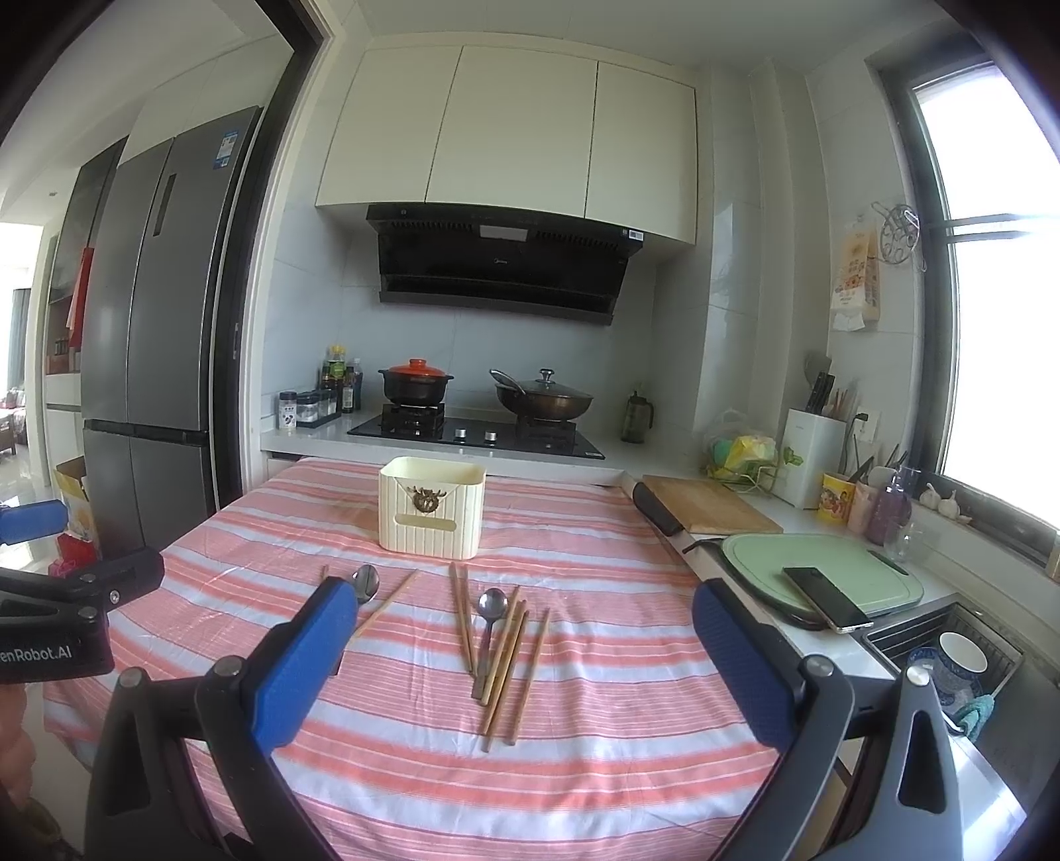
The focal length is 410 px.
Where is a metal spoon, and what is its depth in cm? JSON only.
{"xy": [495, 602], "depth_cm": 49.2}
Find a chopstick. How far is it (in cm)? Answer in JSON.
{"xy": [513, 736], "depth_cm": 30.0}
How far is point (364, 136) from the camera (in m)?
0.968
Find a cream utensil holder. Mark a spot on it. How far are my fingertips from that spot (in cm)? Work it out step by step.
Where the fingertips would meet: at (526, 570), depth ≈ 12.9 cm
Cream utensil holder: at (428, 501), depth ≈ 59.3 cm
Forward = object depth - fingertip depth = 59.3 - 12.9 = 46.4 cm
Right of the fingertips ≈ -14.1 cm
Down from the fingertips ≈ 2.8 cm
Total distance = √(forward² + right² + down²) = √(46.4² + (-14.1)² + 2.8²) = 48.6 cm
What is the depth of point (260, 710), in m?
0.056
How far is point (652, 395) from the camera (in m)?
1.489
